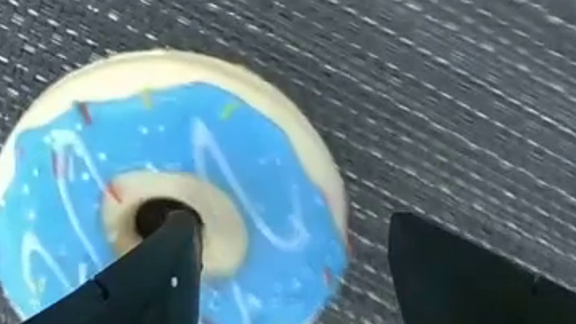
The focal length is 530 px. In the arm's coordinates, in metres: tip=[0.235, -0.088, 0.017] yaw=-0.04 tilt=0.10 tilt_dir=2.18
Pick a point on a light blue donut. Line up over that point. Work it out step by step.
Light blue donut: pixel (172, 132)
Spot straight below the gripper: (295, 223)
Error right in the image ≈ -0.027 m
Error up in the image ≈ 0.020 m
Image right, in the arm's axes = (cos(yaw), sin(yaw)) = (cos(-0.04), sin(-0.04)) = (0.999, -0.040)
Image up, in the arm's axes = (-sin(yaw), cos(yaw)) = (0.040, 0.999)
Move = error right * image right + error up * image up = -0.027 * (0.999, -0.040) + 0.020 * (0.040, 0.999) = (-0.026, 0.021) m
New position = tip + move = (0.235, -0.088) + (-0.026, 0.021) = (0.209, -0.067) m
Distance to move = sqrt((-0.026)^2 + 0.021^2) = 0.033 m
Lined up to begin with (within 0.02 m)? 0.033 >= 0.02, so no
